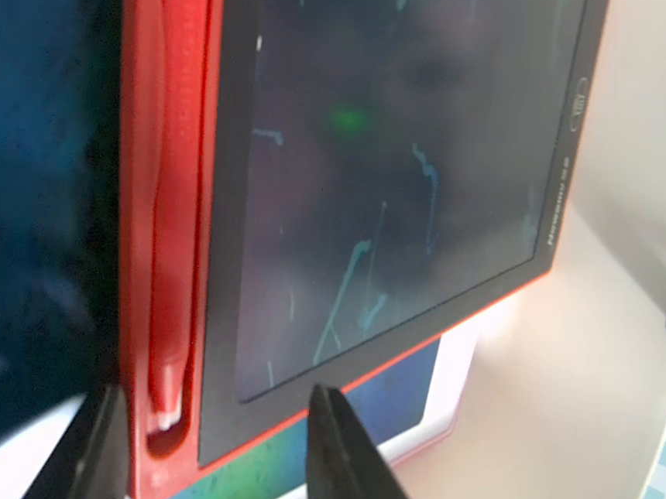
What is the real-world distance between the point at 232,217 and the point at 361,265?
0.044m

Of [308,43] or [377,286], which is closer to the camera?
[308,43]

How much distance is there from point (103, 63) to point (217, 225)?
35 millimetres

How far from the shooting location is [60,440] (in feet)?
0.245

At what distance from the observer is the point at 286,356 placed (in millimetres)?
124

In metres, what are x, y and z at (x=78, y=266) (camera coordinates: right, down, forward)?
(-0.049, 0.003, 0.093)

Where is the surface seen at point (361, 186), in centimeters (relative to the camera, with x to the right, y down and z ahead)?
(0.5, -1.4, 12.4)

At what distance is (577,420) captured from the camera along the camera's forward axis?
253 millimetres

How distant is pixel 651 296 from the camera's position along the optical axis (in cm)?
24.2

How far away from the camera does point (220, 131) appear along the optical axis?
0.090 meters

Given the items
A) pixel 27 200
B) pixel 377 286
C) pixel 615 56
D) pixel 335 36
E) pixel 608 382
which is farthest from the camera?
pixel 608 382

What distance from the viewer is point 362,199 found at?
12.6 centimetres

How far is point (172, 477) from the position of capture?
0.349 feet

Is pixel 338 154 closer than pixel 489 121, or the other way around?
pixel 338 154

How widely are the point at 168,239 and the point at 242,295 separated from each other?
0.074ft

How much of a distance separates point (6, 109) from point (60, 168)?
0.045 ft

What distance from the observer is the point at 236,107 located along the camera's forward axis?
0.091 meters

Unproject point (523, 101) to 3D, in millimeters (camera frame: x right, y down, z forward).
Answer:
(55, -43, 172)

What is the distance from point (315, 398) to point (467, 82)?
89mm

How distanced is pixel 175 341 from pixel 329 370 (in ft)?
0.168

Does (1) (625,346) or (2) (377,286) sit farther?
(1) (625,346)

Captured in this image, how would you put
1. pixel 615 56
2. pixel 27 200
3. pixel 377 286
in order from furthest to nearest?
pixel 615 56 → pixel 377 286 → pixel 27 200

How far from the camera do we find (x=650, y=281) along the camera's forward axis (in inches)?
9.45
